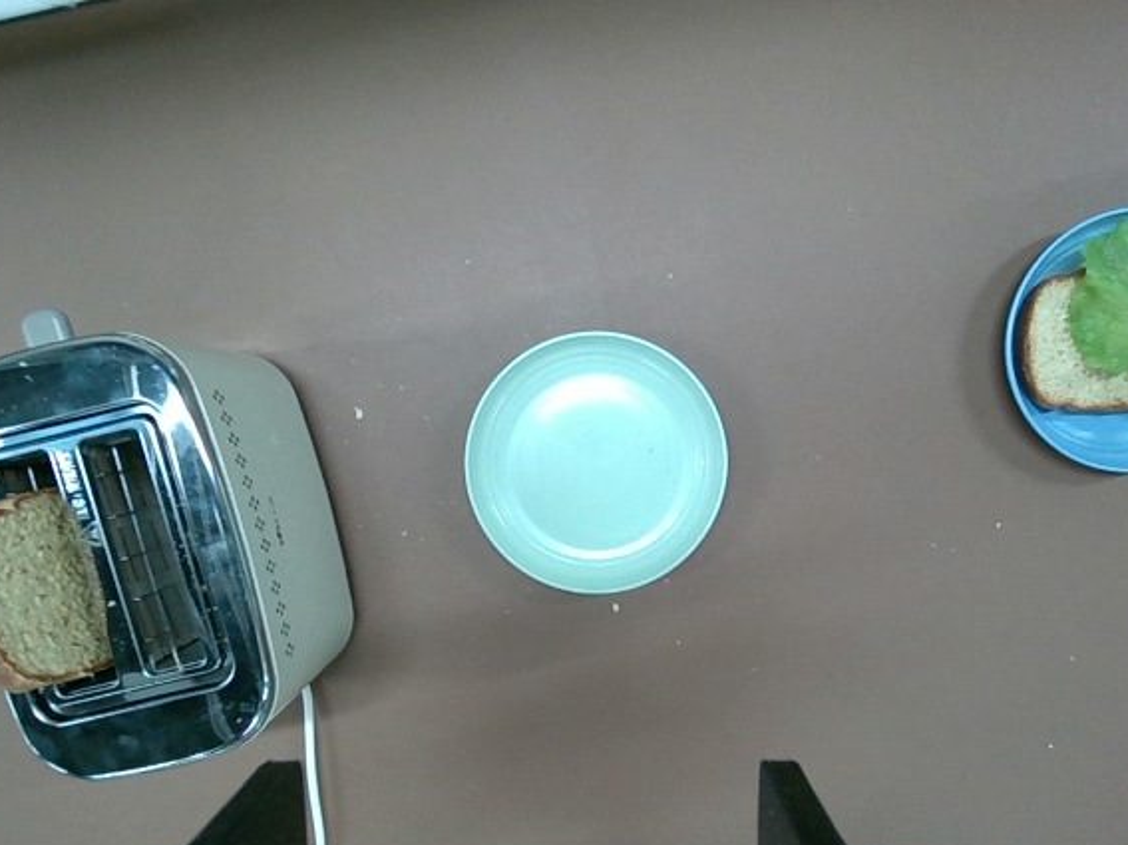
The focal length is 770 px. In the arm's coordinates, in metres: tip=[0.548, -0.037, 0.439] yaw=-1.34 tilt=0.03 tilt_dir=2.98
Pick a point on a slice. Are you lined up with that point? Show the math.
Slice: pixel (22, 591)
Where the gripper would land: (578, 497)
Error right in the picture ≈ -0.293 m
Error up in the picture ≈ -0.017 m
Picture right, in the arm's axes = (cos(yaw), sin(yaw)) = (cos(-1.34), sin(-1.34)) = (0.229, -0.973)
Picture up, in the arm's axes = (-sin(yaw), cos(yaw)) = (0.973, 0.229)
Move = error right · picture right + error up · picture up = -0.293 · (0.229, -0.973) + (-0.017) · (0.973, 0.229) = (-0.084, 0.281) m
New position = tip + move = (0.548, -0.037) + (-0.084, 0.281) = (0.464, 0.244) m
Length of the move = √((-0.084)² + 0.281²) = 0.293 m
Lined up (within 0.02 m)? 0.293 ≥ 0.02, so no
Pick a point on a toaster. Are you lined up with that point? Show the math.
Toaster: pixel (176, 448)
Where the gripper would land: (578, 497)
Error right in the picture ≈ -0.217 m
Error up in the picture ≈ 0.056 m
Picture right, in the arm's axes = (cos(yaw), sin(yaw)) = (cos(-1.34), sin(-1.34)) = (0.229, -0.973)
Picture up, in the arm's axes = (-sin(yaw), cos(yaw)) = (0.973, 0.229)
Move = error right · picture right + error up · picture up = -0.217 · (0.229, -0.973) + 0.056 · (0.973, 0.229) = (0.005, 0.224) m
New position = tip + move = (0.548, -0.037) + (0.005, 0.224) = (0.553, 0.187) m
Length of the move = √(0.005² + 0.224²) = 0.224 m
Lined up (within 0.02 m)? 0.224 ≥ 0.02, so no
